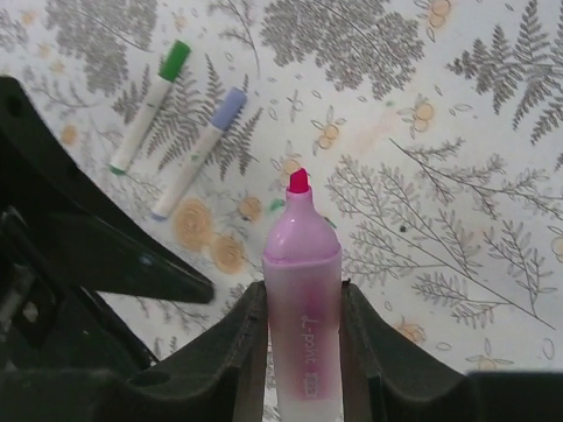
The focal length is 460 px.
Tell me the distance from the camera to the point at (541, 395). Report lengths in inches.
1.2 inches

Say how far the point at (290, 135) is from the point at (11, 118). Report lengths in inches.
7.0 inches

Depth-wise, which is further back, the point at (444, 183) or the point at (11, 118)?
the point at (444, 183)

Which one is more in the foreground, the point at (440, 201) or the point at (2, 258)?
the point at (2, 258)

